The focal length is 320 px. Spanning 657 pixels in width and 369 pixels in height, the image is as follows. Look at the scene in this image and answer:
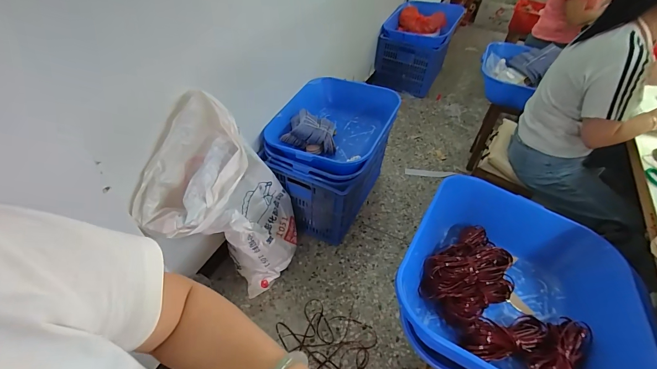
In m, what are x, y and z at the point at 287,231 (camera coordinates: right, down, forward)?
(-0.192, 0.220, 1.474)

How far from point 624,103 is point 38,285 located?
132.0cm

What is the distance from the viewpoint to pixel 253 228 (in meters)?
1.284

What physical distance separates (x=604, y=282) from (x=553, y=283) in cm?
12.0

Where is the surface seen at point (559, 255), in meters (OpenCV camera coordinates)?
(0.703, 0.216, 0.965)

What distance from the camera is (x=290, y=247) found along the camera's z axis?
143.3 cm

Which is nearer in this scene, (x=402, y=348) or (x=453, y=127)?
(x=402, y=348)

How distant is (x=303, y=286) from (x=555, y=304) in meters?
0.983

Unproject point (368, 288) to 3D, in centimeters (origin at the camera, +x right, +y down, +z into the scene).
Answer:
(18.8, 49.6, 150.9)

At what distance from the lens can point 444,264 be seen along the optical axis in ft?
2.656

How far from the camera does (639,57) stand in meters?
0.901

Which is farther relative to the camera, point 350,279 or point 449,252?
point 350,279

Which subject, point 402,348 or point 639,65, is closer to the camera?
point 639,65

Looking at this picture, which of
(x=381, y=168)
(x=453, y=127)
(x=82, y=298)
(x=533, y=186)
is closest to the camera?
(x=82, y=298)

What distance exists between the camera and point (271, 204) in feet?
4.664

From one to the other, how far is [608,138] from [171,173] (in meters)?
1.410

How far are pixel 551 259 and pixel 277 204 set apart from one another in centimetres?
104.2

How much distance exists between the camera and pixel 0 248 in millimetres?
175

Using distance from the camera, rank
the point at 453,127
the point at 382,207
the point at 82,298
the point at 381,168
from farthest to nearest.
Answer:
the point at 453,127 → the point at 381,168 → the point at 382,207 → the point at 82,298

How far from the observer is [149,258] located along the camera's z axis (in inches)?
11.93

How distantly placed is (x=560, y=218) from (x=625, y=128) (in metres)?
0.357

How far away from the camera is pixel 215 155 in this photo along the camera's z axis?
1.056 metres

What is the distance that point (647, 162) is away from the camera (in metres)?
0.988
